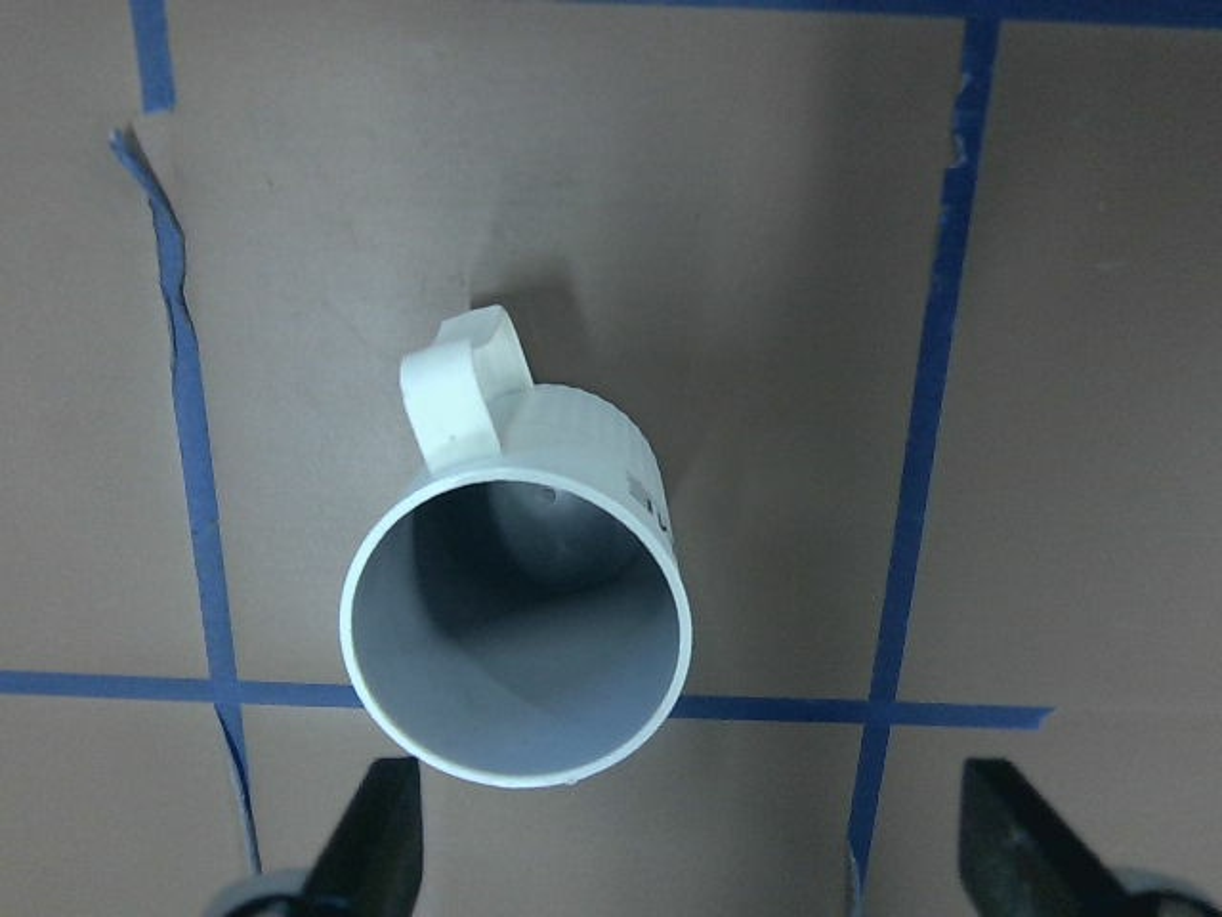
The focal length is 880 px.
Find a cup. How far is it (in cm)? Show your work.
Pixel: (506, 663)
Endpoints: (475, 779), (578, 389)
Apparent size = √((578 − 475)² + (779 − 389)²) = 403 px
Real size ≈ 10.6 cm
Distance = focal length × real size ÷ apparent size = 880 × 10.6 ÷ 403 = 23.1 cm
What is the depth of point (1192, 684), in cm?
29.5
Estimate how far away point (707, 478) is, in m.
0.270
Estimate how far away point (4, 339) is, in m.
0.256
